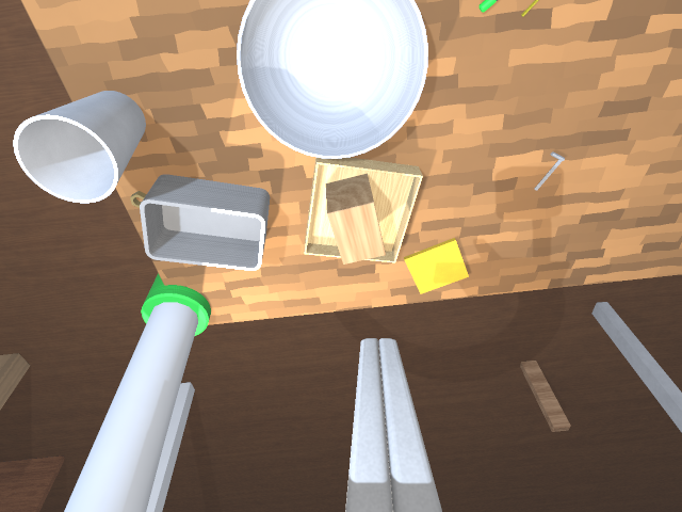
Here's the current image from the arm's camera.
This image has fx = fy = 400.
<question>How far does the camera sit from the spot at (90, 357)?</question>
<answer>192.7 centimetres</answer>
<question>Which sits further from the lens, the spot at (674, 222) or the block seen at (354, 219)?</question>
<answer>the spot at (674, 222)</answer>
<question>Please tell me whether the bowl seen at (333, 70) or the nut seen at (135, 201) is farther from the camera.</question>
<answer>the nut</answer>
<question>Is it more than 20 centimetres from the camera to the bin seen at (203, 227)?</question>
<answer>yes</answer>
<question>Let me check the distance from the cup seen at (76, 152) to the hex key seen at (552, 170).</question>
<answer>50.1 centimetres</answer>
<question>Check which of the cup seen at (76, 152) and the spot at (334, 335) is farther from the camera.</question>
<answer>the spot at (334, 335)</answer>
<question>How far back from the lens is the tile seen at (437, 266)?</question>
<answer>53.9 centimetres</answer>
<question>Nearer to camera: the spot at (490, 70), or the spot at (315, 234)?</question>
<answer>the spot at (490, 70)</answer>
